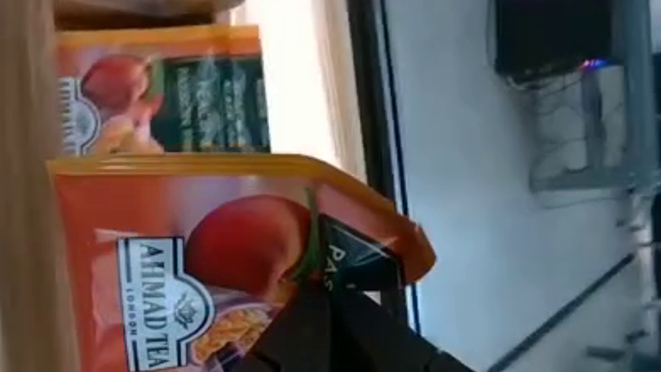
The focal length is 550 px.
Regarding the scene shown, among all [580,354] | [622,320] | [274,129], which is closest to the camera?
[274,129]

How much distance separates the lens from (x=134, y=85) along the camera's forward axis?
18.4 cm

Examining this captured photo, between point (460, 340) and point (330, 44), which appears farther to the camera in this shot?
point (460, 340)

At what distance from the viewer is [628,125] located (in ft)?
8.002

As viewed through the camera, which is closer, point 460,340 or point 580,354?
point 460,340

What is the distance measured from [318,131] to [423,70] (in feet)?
5.560

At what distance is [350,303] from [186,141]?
0.378ft

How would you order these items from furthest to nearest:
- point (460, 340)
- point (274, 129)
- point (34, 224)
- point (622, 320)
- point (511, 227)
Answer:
1. point (622, 320)
2. point (511, 227)
3. point (460, 340)
4. point (274, 129)
5. point (34, 224)

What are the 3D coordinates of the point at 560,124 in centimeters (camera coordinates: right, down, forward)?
(106.1, -28.4, 269.2)

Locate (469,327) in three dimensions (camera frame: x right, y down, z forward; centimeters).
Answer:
(51.7, 53.7, 212.1)

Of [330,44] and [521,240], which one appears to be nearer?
[330,44]

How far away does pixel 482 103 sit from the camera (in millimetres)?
2274

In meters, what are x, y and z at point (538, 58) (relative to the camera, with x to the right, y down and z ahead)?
(0.825, -0.509, 2.320)

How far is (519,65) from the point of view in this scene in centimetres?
235.5

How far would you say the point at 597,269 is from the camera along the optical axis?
3.384 m

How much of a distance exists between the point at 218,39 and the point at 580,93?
2.710 meters

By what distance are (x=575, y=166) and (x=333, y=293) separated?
2.822 meters

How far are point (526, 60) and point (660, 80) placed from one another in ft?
2.155

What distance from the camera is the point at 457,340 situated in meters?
2.045

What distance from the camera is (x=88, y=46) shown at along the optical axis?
179 mm

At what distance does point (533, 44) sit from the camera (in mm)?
2332

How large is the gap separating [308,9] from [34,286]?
217mm

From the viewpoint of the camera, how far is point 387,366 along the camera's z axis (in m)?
0.070
